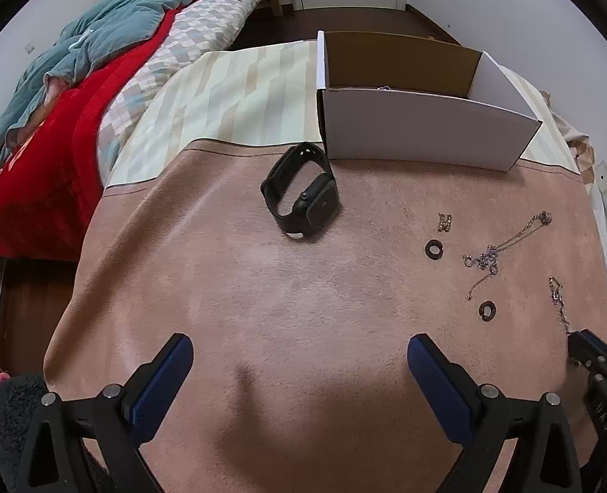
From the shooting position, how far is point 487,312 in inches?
5.73

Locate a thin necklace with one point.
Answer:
(502,247)

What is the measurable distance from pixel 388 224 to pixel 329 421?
13.8 cm

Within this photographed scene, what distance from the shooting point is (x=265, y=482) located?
118mm

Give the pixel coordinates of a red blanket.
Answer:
(49,153)

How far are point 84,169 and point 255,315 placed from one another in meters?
0.325

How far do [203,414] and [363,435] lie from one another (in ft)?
0.347

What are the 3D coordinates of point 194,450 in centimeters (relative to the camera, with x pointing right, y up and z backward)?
(-7.6, -14.2, -13.0)

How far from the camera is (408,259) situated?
0.168m

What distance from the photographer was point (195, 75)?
0.990 ft

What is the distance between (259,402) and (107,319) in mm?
147

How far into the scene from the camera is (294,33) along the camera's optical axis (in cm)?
124.2

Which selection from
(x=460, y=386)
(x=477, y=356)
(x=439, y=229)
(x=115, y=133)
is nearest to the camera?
(x=460, y=386)

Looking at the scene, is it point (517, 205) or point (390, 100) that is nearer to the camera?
point (390, 100)

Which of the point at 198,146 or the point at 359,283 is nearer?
the point at 359,283

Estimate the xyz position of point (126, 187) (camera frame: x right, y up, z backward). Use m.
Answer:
(-0.185, 0.065, -0.226)

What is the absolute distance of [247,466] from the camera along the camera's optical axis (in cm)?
12.4

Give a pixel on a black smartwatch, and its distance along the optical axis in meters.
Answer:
(301, 195), 0.158 meters

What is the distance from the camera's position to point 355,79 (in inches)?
9.45

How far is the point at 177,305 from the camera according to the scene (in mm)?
173

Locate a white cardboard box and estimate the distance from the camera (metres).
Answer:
(416, 127), 0.164 metres

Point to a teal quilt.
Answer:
(96,42)
